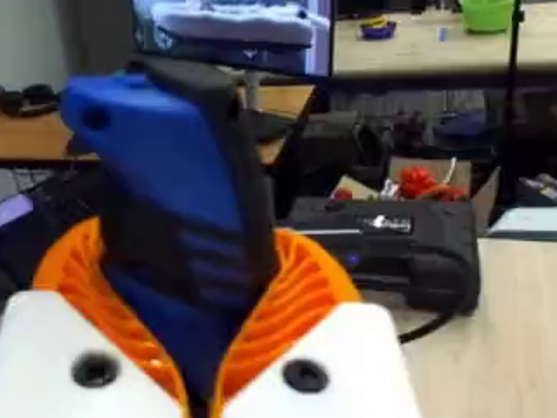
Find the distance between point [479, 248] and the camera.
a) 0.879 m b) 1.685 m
a
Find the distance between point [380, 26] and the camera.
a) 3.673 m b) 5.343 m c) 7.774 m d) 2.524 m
d
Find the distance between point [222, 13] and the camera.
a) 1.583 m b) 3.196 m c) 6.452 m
a
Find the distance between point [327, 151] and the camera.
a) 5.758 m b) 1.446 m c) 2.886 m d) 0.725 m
c
